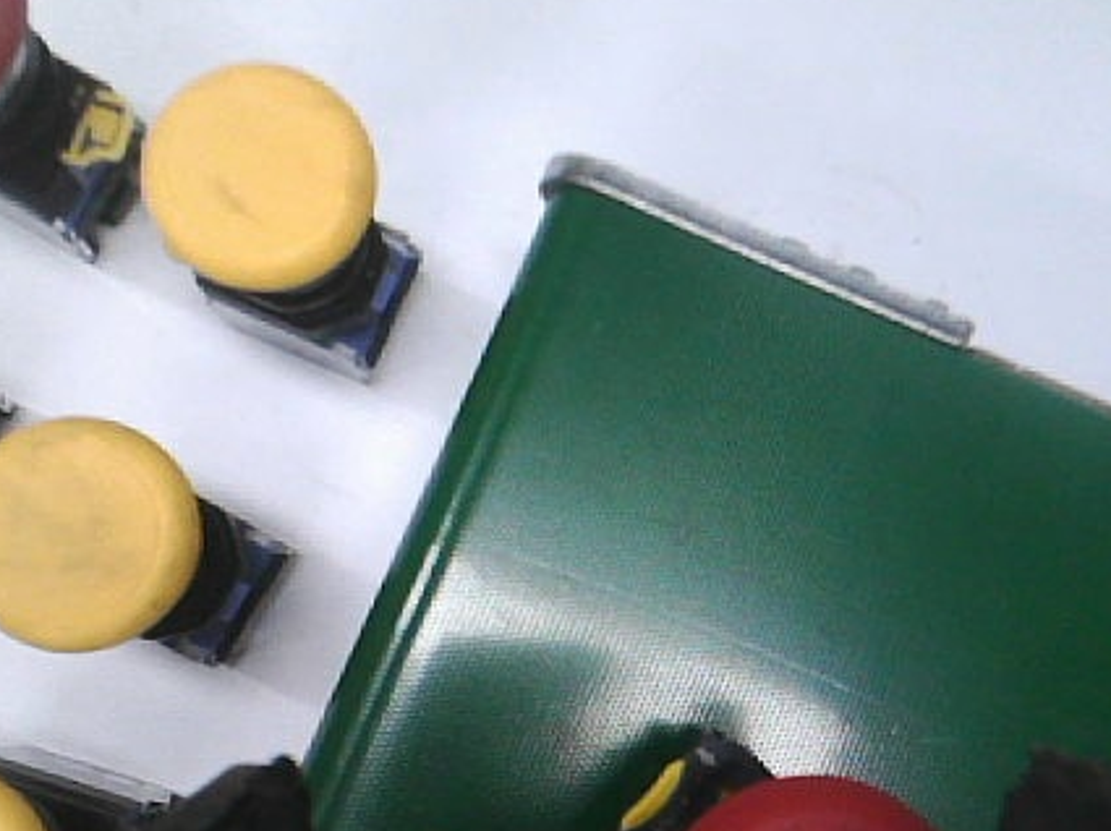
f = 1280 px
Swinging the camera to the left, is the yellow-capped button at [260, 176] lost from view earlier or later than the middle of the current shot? Later
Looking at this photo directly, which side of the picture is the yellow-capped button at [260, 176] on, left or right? Left
